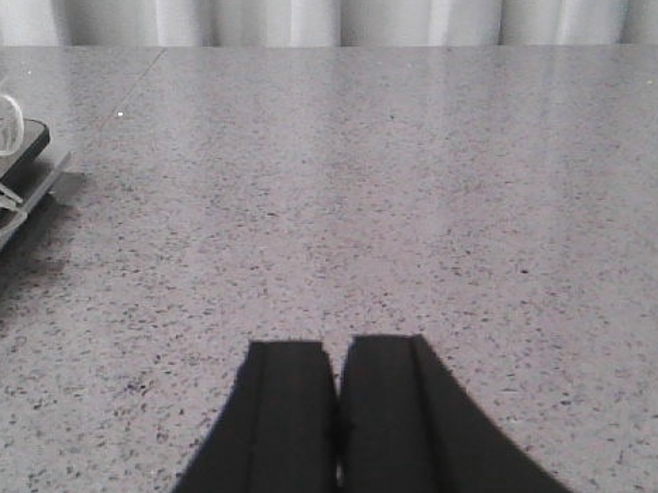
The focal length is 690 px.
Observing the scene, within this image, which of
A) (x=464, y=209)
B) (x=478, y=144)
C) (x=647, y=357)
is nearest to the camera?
(x=647, y=357)

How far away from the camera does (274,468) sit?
0.259 ft

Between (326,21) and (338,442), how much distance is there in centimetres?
62.4

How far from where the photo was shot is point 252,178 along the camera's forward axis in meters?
0.40

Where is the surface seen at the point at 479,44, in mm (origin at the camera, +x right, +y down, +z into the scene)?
(149, -200, 678)

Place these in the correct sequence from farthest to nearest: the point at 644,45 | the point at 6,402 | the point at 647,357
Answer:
the point at 644,45
the point at 647,357
the point at 6,402

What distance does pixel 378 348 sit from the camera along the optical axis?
0.10m

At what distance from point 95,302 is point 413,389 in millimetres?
221

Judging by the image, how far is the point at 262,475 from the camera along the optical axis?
78 mm

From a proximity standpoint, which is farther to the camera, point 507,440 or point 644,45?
point 644,45

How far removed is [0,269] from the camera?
310 millimetres

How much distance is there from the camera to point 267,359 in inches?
4.00

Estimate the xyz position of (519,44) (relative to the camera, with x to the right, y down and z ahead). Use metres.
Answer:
(0.191, -0.203, 0.688)

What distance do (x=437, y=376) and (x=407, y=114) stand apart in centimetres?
41.5

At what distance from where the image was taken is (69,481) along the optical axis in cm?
20.9

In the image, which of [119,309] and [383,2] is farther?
[383,2]

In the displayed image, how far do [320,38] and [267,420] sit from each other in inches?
24.59

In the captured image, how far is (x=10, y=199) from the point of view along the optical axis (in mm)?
309

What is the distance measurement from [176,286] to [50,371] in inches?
2.53

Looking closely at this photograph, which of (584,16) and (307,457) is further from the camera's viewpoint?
(584,16)

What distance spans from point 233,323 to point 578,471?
0.13 metres

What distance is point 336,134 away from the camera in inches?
18.06

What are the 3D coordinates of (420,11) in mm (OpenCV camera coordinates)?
(91, -234, 680)
